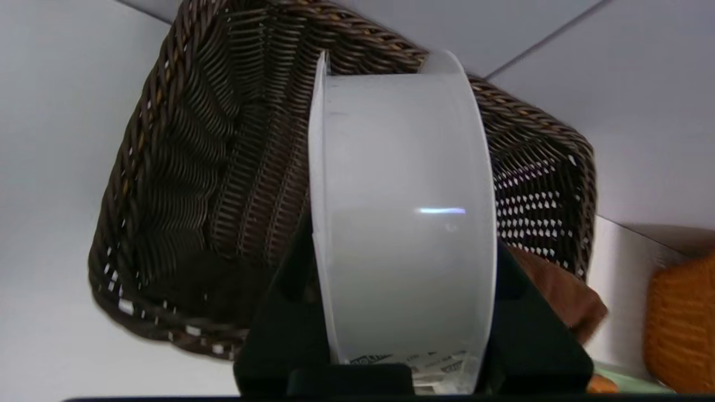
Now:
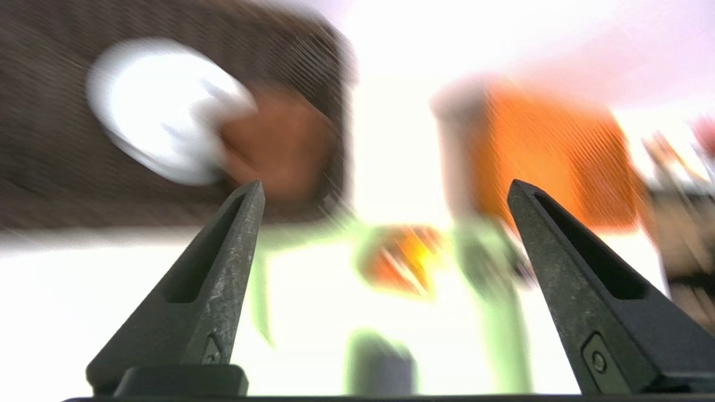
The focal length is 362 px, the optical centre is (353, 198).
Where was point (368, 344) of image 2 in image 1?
out of view
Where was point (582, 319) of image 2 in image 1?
on the gripper
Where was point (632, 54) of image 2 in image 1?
out of view
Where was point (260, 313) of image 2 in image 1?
out of view
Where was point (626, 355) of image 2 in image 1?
on the gripper
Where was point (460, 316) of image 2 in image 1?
out of view
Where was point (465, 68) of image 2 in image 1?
[707, 219]
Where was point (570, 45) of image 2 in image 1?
out of view
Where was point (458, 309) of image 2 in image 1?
out of view
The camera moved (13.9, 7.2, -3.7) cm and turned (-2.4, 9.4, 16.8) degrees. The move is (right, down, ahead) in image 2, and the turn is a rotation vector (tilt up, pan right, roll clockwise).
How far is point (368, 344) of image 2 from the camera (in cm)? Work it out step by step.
Match in image 1: out of view, so can't triangulate
Estimated depth ≈ 38.9 cm
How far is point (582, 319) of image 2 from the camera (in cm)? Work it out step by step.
Match in image 1: it moves with the camera, so can't triangulate
Estimated depth ≈ 8.2 cm
